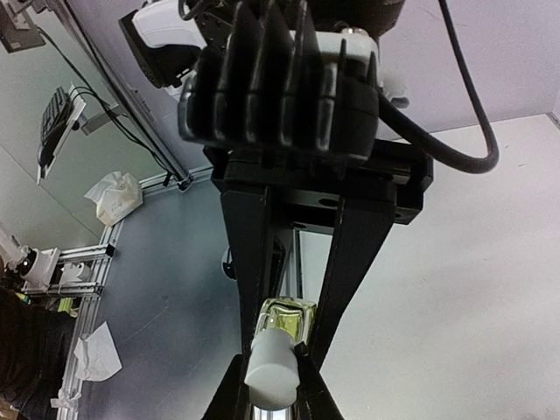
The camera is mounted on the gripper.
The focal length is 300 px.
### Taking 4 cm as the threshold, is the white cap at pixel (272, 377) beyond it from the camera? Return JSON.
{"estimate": true}

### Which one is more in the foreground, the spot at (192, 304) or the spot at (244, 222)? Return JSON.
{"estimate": "spot at (244, 222)"}

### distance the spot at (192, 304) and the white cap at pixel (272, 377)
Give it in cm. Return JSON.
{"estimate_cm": 53.8}

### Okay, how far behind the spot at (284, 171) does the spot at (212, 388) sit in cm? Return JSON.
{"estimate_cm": 32.9}

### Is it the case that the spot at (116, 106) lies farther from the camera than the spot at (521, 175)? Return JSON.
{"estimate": true}

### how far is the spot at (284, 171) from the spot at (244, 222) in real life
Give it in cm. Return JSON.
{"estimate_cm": 2.6}

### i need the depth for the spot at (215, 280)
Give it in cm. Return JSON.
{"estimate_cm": 58.4}

